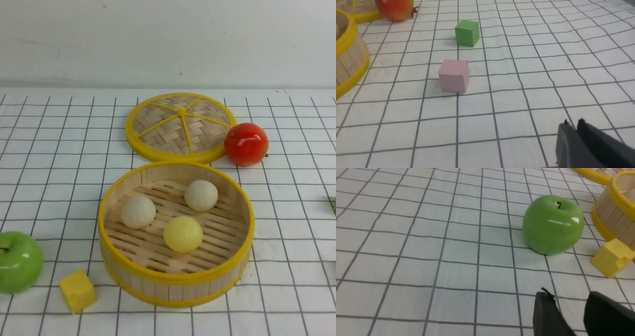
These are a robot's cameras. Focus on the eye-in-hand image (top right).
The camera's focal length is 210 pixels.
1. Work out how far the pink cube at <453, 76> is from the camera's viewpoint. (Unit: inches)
11 in from the camera.
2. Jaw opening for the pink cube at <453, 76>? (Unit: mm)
Something like 44 mm.
